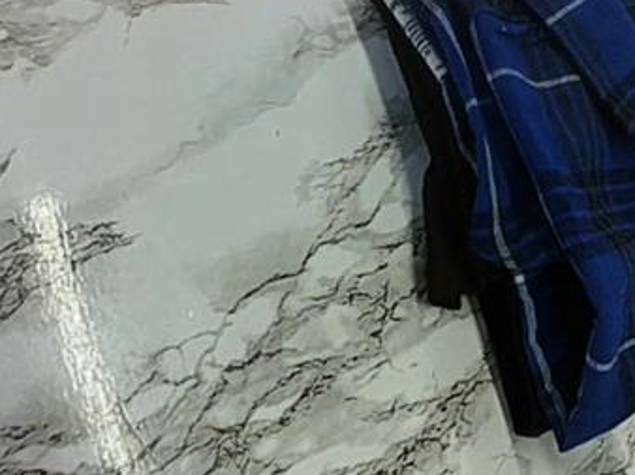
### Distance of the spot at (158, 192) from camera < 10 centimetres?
Nope.

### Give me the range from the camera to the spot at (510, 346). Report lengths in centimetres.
Around 28.4 centimetres.

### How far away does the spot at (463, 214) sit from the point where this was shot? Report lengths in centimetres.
Around 27.1 centimetres.

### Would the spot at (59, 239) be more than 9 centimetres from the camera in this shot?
Yep.

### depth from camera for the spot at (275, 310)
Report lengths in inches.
Around 9.7 inches.

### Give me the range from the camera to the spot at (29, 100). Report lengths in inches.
Around 9.1 inches.

